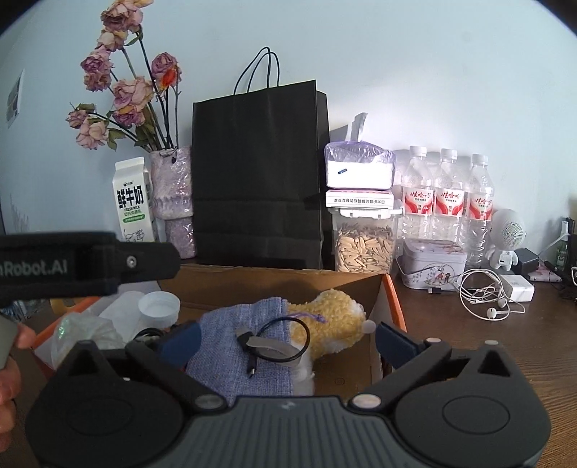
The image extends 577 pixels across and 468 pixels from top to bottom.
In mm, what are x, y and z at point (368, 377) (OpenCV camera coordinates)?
(76, 114, 236)

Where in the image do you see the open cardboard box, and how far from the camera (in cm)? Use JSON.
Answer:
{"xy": [281, 279], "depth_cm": 32.0}

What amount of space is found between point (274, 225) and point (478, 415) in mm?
437

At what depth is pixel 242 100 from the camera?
1.351 feet

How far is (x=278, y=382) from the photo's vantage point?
0.176 m

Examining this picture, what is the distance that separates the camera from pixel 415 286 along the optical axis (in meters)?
0.393

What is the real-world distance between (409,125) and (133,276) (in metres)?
0.507

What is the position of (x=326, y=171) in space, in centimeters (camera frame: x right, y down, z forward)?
(5.4, -13.1, 37.9)

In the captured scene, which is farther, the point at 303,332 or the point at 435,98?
the point at 435,98

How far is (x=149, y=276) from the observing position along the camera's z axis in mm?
116

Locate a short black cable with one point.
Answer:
[278,342]

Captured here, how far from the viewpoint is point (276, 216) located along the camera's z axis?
0.455 m

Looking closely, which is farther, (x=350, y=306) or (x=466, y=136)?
(x=466, y=136)

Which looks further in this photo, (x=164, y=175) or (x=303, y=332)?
(x=164, y=175)

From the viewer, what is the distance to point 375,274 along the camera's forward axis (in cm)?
29.3

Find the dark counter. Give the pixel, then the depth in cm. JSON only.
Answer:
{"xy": [469, 342], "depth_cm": 26.2}

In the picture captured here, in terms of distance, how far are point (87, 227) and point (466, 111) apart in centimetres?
122.8

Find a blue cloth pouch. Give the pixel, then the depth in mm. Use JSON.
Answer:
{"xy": [219, 342], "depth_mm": 216}

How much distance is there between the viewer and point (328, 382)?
0.775ft

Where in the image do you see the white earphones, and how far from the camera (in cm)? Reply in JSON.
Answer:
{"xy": [483, 295], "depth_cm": 34.1}

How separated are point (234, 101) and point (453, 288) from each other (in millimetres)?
496

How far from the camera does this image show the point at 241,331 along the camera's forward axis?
22.3cm
